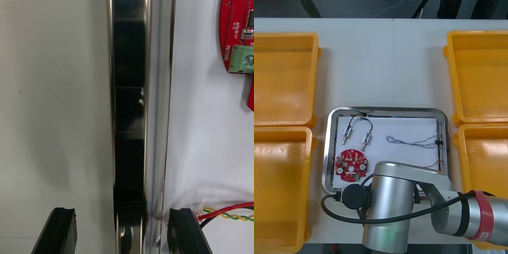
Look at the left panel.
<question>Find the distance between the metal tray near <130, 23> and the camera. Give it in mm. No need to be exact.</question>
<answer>About 55 millimetres</answer>
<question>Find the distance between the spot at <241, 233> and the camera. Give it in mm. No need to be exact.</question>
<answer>About 123 millimetres</answer>
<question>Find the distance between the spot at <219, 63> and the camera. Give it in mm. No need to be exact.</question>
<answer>About 86 millimetres</answer>
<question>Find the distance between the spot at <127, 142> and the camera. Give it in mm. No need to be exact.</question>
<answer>About 68 millimetres</answer>
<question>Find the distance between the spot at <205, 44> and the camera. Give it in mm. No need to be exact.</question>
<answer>About 83 millimetres</answer>
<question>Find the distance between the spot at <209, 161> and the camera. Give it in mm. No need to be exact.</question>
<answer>About 104 millimetres</answer>
